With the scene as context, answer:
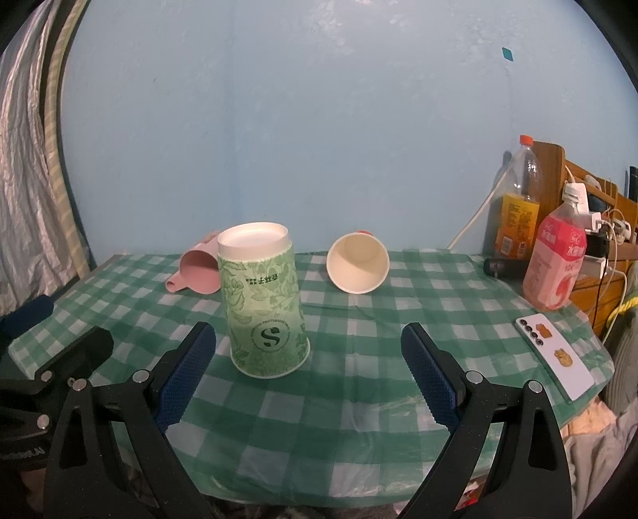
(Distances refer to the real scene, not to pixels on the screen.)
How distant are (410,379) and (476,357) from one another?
0.297 ft

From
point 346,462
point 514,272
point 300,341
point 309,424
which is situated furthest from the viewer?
point 514,272

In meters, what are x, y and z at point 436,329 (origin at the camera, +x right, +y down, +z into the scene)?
(0.156, 0.087, 0.267)

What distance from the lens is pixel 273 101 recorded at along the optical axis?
14.23 inches

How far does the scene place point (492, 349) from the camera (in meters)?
0.221

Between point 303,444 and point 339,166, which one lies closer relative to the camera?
point 303,444

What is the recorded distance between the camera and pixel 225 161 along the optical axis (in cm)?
41.1

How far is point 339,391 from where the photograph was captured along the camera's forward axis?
202mm

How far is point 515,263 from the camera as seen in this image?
0.343 m

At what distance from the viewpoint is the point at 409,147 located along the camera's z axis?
382mm

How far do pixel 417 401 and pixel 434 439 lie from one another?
4.3cm

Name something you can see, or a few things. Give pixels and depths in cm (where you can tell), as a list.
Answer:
- white phone [554,359]
- green paper cup [265,304]: 18.9 cm
- cream paper cup [358,264]: 40.7 cm
- pink bottle [556,266]
- orange drink bottle [516,208]: 33.3 cm
- pink handled cup [199,270]: 38.7 cm

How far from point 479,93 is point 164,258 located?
2.424ft

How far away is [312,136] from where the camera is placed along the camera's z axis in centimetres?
38.7

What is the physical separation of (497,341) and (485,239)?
11.63 inches

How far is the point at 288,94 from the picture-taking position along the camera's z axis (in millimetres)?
354

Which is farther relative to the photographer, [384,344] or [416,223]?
[416,223]

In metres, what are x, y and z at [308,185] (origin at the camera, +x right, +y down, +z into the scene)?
(-0.002, -0.132, 0.425)
